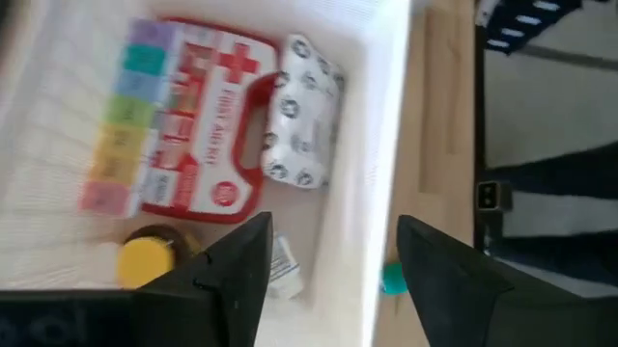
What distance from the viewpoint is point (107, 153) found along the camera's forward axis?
12.85 inches

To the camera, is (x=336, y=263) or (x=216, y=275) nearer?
(x=216, y=275)

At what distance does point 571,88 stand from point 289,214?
1.841 meters

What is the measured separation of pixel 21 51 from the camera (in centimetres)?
23.2

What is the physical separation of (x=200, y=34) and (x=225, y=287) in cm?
40.4

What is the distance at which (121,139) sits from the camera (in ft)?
1.089

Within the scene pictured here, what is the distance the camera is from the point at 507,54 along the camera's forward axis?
0.752 metres

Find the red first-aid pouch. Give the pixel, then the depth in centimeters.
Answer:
(197,130), 37.0 centimeters

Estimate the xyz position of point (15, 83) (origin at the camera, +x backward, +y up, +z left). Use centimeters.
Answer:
(-23.0, 6.9, 21.9)

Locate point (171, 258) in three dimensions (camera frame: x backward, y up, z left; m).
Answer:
(-0.299, -0.080, 0.134)

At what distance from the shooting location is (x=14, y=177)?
0.240 metres

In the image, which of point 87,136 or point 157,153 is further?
point 157,153

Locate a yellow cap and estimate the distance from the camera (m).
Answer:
(146, 260), 0.293 m

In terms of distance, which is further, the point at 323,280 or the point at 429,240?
the point at 323,280

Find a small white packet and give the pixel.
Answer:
(285,270)

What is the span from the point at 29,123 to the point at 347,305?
304 mm

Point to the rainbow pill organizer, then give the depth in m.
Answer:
[122,115], 0.336 m

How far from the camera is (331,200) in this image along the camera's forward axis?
409 millimetres

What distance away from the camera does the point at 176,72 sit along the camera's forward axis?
0.373 m

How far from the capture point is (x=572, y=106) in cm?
155.8

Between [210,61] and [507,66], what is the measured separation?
164.3 cm

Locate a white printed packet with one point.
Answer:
(304, 110)
